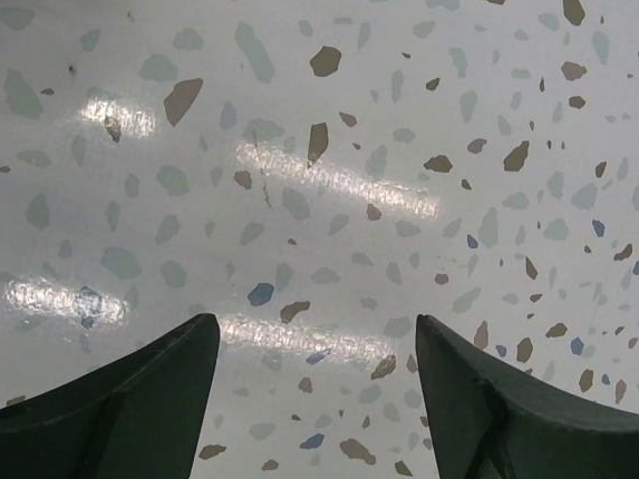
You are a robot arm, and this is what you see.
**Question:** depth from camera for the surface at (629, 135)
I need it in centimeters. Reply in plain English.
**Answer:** The z-distance from the camera to the surface at (629, 135) is 30.5 cm.

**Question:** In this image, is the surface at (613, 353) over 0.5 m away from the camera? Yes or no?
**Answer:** No.

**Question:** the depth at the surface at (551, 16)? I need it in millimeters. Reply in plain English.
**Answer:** Along the camera's viewing axis, the surface at (551, 16) is 274 mm out.

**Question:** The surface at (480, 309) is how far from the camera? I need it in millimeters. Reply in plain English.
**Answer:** The camera sees the surface at (480, 309) at a depth of 292 mm.

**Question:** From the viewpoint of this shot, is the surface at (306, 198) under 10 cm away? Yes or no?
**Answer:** No.

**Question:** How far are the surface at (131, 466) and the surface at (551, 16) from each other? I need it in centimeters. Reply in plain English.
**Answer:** The surface at (131, 466) and the surface at (551, 16) are 32.6 cm apart.

